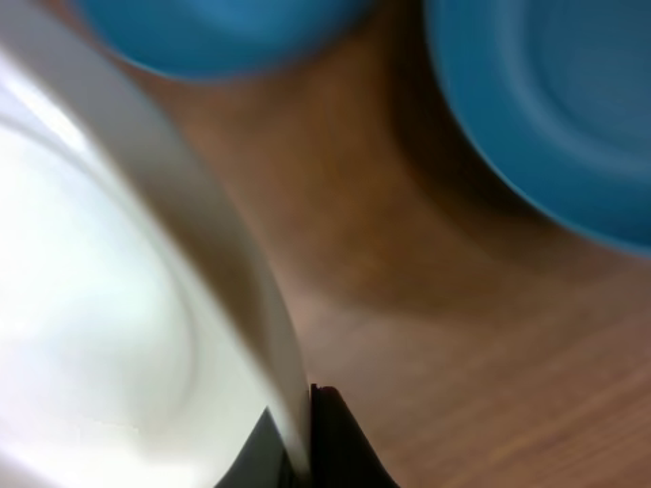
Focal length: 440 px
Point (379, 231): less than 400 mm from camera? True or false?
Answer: true
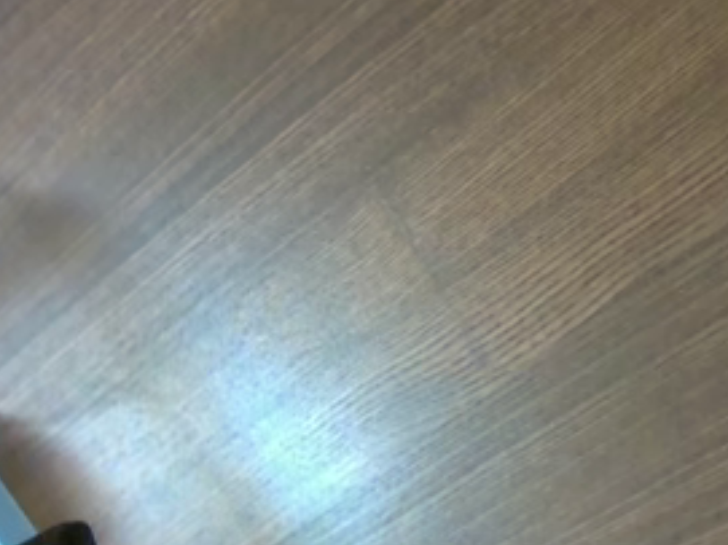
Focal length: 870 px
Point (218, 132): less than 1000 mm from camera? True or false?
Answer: true
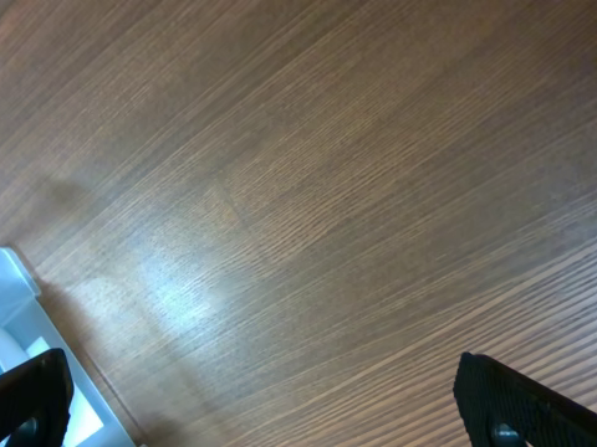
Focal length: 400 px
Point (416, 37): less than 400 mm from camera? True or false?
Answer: true
